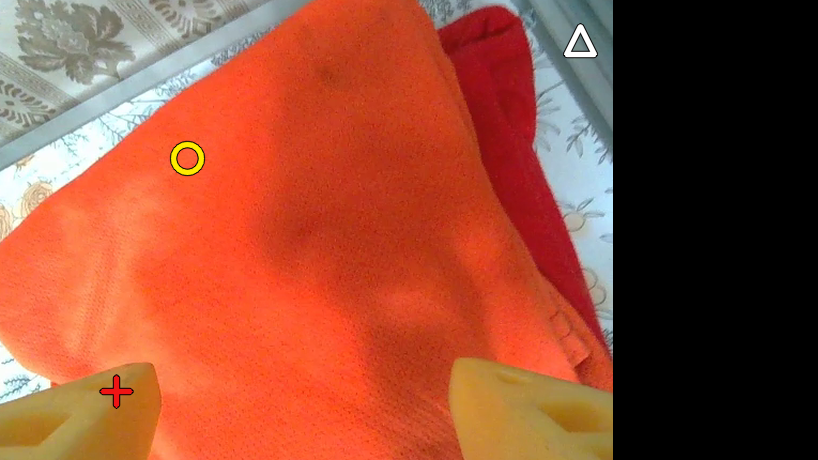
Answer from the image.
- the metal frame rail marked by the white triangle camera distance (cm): 19.1
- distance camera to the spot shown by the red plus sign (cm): 7.6
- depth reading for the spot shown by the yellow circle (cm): 14.5
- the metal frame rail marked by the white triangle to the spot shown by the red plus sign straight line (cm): 23.0
